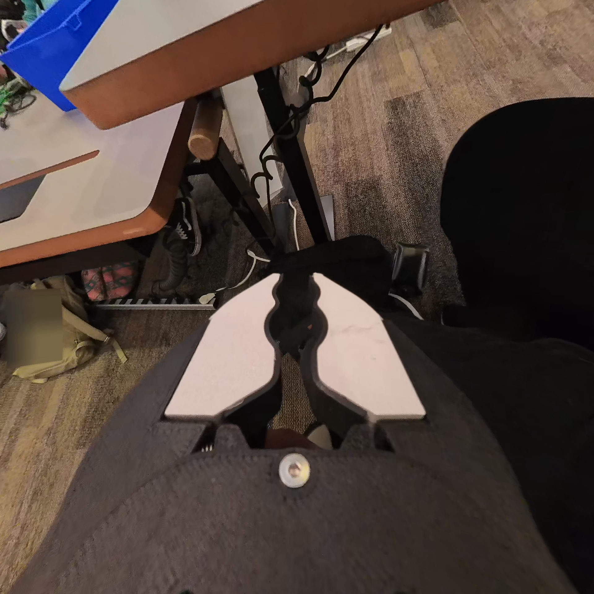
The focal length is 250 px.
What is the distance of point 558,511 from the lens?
0.149 meters

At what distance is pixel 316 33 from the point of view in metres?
0.164

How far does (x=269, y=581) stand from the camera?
1.45 inches

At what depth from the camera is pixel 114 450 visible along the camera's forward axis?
56 mm

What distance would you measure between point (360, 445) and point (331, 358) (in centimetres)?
2.6

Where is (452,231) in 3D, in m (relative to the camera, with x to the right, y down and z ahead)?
(0.144, -0.061, 0.232)

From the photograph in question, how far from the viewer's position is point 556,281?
0.175m

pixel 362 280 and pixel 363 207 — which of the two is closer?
pixel 362 280

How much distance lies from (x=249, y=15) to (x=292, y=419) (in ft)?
2.877

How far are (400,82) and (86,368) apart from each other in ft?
6.872

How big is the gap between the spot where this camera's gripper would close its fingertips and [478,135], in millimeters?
204

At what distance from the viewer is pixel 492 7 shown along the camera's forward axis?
1.334 metres

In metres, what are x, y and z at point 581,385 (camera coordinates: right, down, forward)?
(0.213, 0.066, 0.186)

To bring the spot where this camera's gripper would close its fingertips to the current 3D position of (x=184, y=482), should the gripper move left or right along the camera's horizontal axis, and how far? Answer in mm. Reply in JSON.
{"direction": "left", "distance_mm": 21}

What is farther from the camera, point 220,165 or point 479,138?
point 220,165

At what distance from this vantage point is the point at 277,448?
22.2 centimetres

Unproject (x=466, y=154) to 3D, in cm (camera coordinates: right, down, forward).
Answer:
(14.4, -12.0, 21.1)

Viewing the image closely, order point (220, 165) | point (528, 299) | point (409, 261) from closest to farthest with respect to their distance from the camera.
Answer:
1. point (528, 299)
2. point (220, 165)
3. point (409, 261)

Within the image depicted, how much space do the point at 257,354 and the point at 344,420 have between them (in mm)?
32

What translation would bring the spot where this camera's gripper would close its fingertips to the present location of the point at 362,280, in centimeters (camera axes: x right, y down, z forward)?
(18.3, -3.6, 55.3)

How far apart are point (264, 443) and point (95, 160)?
0.495 m

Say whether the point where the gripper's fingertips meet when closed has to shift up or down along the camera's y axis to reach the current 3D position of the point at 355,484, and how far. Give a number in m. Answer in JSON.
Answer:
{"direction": "down", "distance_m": 0.046}

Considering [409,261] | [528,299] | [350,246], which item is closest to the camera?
[528,299]

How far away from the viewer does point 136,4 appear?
23.9cm

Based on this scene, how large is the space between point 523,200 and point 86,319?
58.74 inches

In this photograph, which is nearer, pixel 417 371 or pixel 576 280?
pixel 417 371

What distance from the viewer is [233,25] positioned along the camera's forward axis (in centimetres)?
16.1
